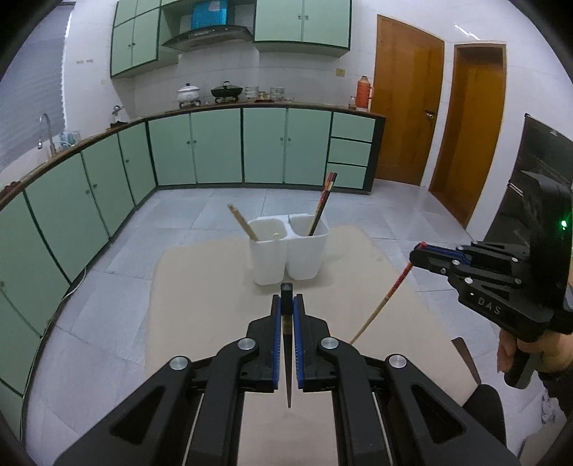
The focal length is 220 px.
**Question:** If you measured from the camera, how much farther would pixel (199, 108) be than pixel (149, 340)?
**Answer:** 1.17 metres.

**Question:** Order pixel (255, 79) and pixel (128, 352) by distance to the camera: which is closest?
**Answer:** Pixel (128, 352).

**Question:** What depth would a depth sensor at the camera report for pixel (220, 244)?
**Answer:** 0.55 metres.

**Question:** What is the distance between the camera and pixel (183, 232)?
**Answer:** 1.42 metres.

**Question:** How far away does pixel (306, 136) sit from the point where this was shot?
**Answer:** 1.66 metres.

**Question:** how far between pixel (306, 136) and pixel (199, 108)
**Answer:** 0.95 metres.

